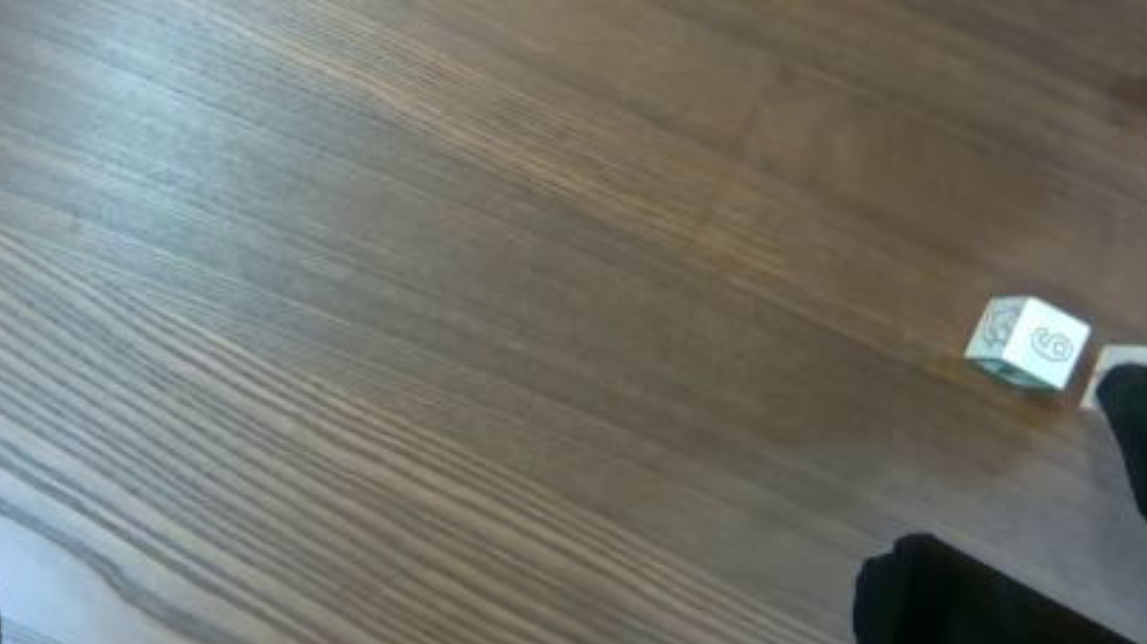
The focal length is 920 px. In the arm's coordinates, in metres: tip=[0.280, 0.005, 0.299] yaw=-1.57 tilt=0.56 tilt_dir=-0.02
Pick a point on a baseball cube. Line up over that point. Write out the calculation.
Baseball cube: pixel (1026, 343)
Where the gripper would land: (431, 409)
Offset right in the picture ≈ 0.250 m
Offset up in the picture ≈ 0.031 m
Picture right, in the arm's axes = (cos(yaw), sin(yaw)) = (cos(-1.57), sin(-1.57)) = (0.001, -1.000)
Picture up, in the arm's axes = (-sin(yaw), cos(yaw)) = (1.000, 0.001)
Move = offset right × picture right + offset up × picture up = 0.250 × (0.001, -1.000) + 0.031 × (1.000, 0.001) = (0.031, -0.250) m
Goal = tip + move = (0.280, 0.005) + (0.031, -0.250) = (0.311, -0.245) m
Length of the move = √(0.031² + (-0.250)²) = 0.252 m
Already lined up (within 0.02 m)? 0.252 ≥ 0.02, so no
